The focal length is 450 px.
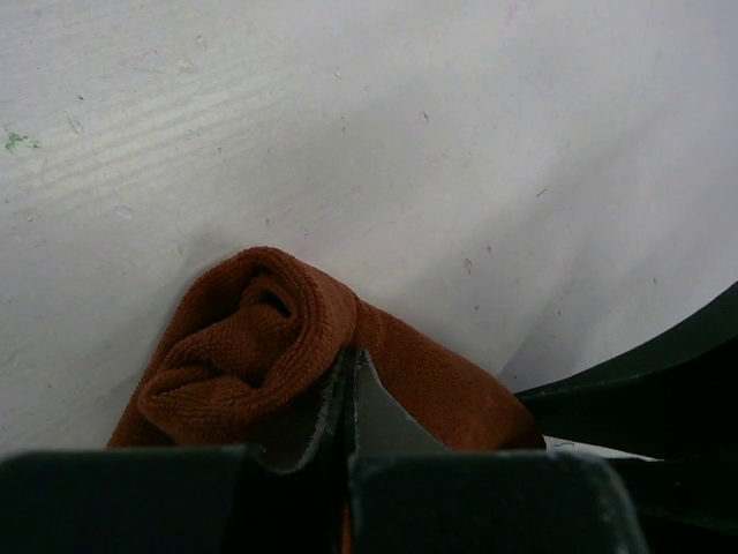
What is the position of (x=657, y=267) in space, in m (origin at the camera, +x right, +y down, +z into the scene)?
(0.195, -0.009, 0.308)

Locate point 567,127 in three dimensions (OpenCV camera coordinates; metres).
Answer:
(0.101, -0.080, 0.235)

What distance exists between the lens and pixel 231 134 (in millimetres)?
135

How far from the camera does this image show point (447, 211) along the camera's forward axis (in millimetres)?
189

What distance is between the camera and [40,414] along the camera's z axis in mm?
113

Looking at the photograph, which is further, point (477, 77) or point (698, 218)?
point (698, 218)

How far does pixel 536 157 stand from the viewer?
221mm

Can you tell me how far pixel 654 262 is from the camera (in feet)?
1.002

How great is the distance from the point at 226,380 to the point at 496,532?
0.095m

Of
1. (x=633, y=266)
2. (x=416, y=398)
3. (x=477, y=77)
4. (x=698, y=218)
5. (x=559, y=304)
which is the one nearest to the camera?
(x=416, y=398)

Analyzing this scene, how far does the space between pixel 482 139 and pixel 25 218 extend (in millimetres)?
167

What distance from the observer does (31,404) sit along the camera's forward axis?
0.367ft

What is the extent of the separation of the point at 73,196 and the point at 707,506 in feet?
0.624

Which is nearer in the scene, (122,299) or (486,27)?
(122,299)

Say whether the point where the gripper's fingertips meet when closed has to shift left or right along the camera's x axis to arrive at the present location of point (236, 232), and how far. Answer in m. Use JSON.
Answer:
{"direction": "left", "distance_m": 0.035}

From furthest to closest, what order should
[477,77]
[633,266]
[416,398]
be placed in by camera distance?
1. [633,266]
2. [477,77]
3. [416,398]

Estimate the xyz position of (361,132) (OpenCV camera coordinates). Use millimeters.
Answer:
(-5, -53, 162)

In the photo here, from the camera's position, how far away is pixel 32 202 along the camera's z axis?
0.109m

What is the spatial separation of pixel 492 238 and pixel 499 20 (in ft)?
0.319

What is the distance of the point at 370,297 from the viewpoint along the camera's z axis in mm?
169

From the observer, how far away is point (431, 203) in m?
0.184

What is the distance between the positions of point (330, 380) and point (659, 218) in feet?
0.945

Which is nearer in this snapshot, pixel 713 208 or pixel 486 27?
pixel 486 27

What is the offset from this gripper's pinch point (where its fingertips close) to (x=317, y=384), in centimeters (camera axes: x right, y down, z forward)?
(-0.6, 0.1, -3.9)

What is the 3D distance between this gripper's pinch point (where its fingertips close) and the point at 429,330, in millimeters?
50

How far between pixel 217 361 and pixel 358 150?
0.089 metres

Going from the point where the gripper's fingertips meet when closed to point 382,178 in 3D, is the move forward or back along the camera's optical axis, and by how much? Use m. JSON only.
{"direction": "forward", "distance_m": 0.020}
